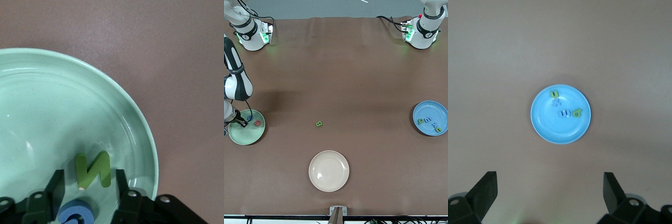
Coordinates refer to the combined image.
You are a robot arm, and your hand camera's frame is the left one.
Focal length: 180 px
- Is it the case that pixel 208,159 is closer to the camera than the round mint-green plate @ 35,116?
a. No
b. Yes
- a.
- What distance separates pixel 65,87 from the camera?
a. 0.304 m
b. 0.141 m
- b.
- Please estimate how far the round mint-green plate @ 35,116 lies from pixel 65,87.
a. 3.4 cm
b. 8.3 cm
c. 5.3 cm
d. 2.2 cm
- a.
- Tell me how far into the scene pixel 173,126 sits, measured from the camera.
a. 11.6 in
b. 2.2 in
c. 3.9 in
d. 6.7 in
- d.
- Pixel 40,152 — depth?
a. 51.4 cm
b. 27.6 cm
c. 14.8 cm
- c.
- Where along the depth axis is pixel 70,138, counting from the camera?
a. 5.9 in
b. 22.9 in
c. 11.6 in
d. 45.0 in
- a.
